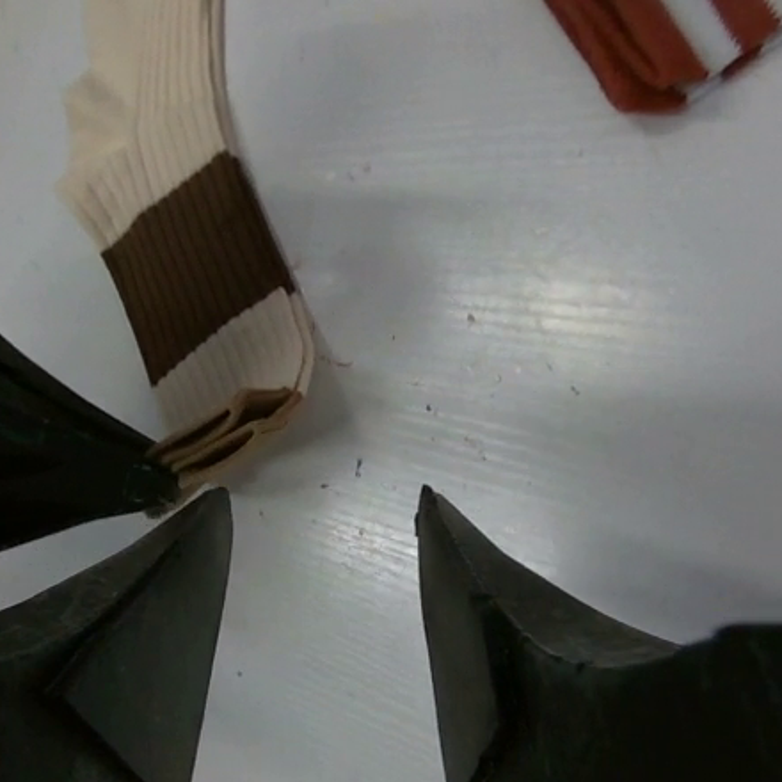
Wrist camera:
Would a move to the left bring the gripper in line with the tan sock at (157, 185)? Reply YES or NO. YES
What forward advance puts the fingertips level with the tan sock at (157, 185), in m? About 0.186 m
